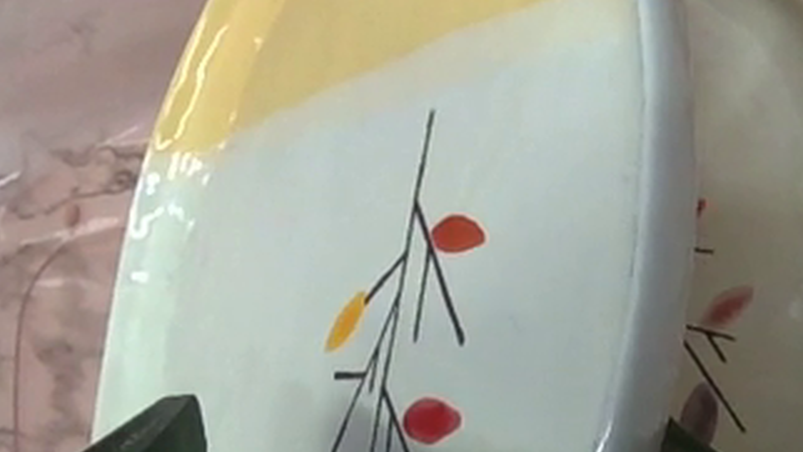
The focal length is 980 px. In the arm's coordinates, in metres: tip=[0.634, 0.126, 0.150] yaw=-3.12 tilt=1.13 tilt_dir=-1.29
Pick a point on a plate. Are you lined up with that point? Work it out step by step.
Plate: at (410, 263)
Spot straight below the gripper: (415, 423)
Gap right in the picture ≈ -0.005 m
Gap up in the picture ≈ 0.028 m
Picture right, in the arm's axes = (cos(yaw), sin(yaw)) = (cos(-3.12), sin(-3.12)) = (-1.000, -0.022)
Picture up, in the arm's axes = (-sin(yaw), cos(yaw)) = (0.022, -1.000)
Move = gap right · picture right + gap up · picture up = -0.005 · (-1.000, -0.022) + 0.028 · (0.022, -1.000) = (0.006, -0.028) m
Goal = tip + move = (0.634, 0.126) + (0.006, -0.028) = (0.640, 0.098) m
Length of the move = √(0.006² + (-0.028)²) = 0.029 m
Lined up (within 0.02 m)? 0.029 ≥ 0.02, so no
